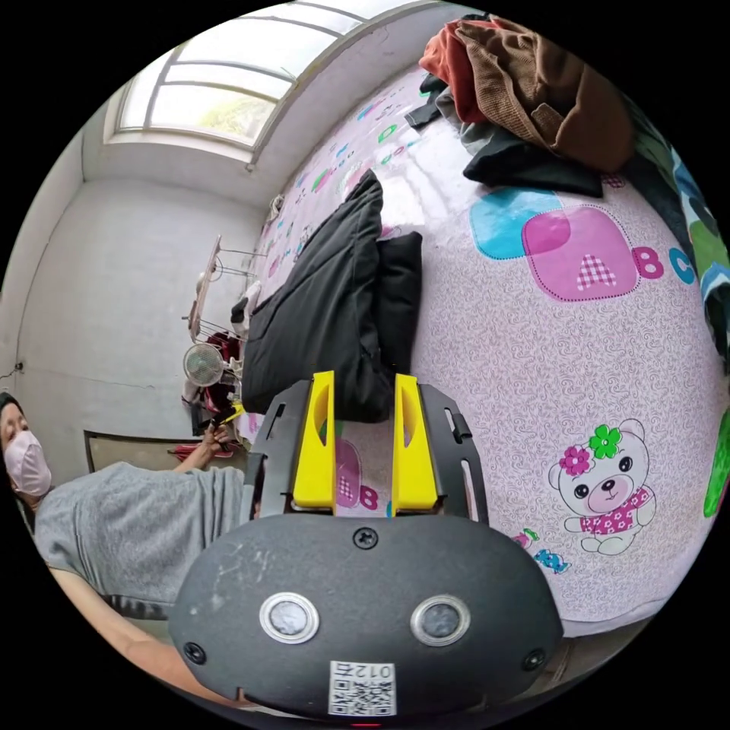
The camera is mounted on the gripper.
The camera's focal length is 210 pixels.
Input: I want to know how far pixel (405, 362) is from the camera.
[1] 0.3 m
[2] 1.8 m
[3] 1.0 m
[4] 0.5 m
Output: 4
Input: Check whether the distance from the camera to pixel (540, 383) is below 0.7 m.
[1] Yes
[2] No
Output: 1
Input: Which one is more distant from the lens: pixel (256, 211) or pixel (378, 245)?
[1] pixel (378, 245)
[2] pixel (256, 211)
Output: 2
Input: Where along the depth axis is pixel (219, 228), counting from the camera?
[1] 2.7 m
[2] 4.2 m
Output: 1
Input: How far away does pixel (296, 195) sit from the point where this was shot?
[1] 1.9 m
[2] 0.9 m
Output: 1
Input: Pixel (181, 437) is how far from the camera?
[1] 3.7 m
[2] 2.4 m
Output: 2
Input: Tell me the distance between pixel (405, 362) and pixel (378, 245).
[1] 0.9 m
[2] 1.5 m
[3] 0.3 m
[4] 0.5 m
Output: 3
